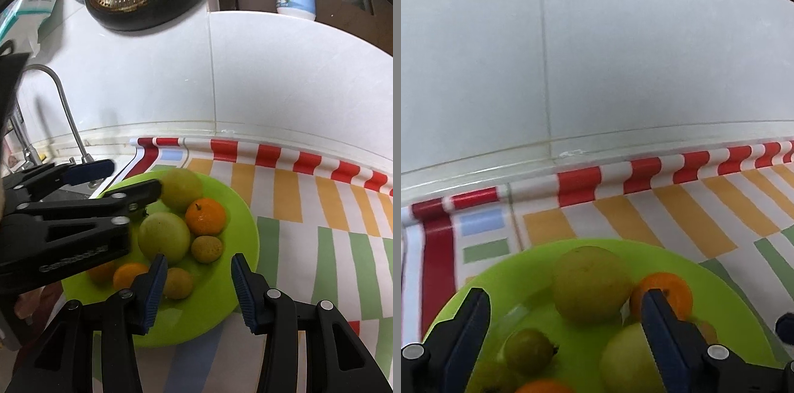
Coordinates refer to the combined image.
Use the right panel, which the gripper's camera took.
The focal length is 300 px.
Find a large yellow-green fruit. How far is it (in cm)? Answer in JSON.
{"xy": [591, 284], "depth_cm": 17.5}
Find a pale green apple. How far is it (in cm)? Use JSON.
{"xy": [629, 366], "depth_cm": 13.0}
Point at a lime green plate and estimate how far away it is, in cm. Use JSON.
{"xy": [722, 310], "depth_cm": 17.9}
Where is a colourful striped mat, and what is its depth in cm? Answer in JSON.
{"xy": [787, 227], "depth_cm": 26.3}
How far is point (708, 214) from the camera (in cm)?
28.4
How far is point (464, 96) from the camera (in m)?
0.23
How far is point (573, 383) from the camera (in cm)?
16.1
